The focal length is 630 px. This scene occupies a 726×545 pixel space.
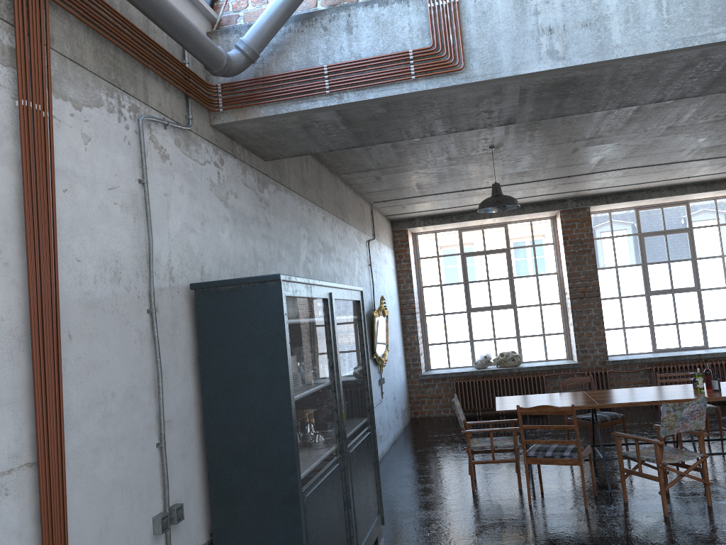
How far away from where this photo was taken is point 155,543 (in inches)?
124

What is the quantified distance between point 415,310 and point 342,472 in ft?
25.9

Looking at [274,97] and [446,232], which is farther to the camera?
[446,232]

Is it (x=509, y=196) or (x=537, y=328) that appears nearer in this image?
(x=509, y=196)

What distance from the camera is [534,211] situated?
11929 mm

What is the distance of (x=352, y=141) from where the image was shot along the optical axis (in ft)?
16.7

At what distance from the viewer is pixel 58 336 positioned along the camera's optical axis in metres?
2.56

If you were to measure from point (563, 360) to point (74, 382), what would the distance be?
1113 centimetres

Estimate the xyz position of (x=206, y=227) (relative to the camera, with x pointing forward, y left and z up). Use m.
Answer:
(4.14, 1.03, 0.30)

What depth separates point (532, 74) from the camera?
397 centimetres

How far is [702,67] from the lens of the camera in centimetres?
414

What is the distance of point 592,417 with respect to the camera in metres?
7.12

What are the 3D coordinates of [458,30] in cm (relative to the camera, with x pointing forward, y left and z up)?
(405, -61, 156)

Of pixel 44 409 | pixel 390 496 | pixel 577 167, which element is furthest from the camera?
pixel 577 167

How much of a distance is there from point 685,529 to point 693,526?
0.36ft

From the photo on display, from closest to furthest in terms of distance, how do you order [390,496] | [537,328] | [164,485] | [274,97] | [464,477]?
1. [164,485]
2. [274,97]
3. [390,496]
4. [464,477]
5. [537,328]

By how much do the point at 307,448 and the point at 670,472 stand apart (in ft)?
16.2

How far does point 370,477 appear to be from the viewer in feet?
18.0

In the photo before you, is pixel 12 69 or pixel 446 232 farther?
pixel 446 232

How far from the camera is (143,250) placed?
335 cm

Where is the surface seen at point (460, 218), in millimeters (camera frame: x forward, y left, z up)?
(12202, -1892, 1039)

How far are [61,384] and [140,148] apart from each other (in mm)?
1407

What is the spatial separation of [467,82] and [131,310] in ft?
8.07
